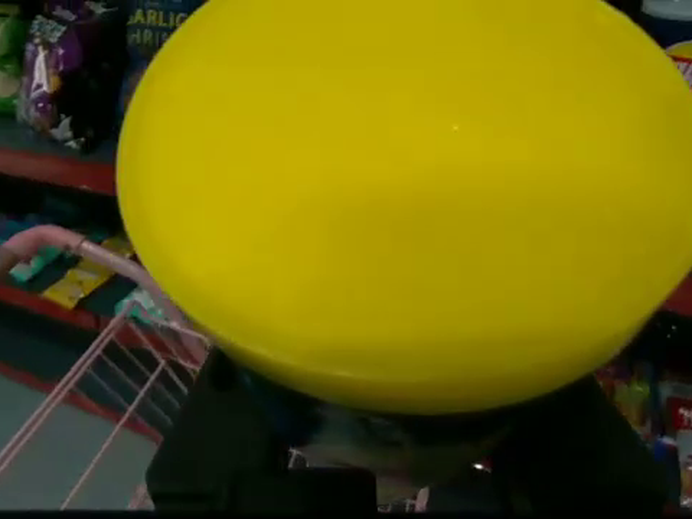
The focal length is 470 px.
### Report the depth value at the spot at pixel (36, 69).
About 83.2 cm.

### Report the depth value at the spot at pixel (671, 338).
About 83.2 cm.

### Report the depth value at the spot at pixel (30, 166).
About 81.4 cm.

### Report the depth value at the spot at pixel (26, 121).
About 87.1 cm.

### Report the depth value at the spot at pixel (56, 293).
About 109.4 cm.

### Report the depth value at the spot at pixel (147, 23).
About 75.8 cm.

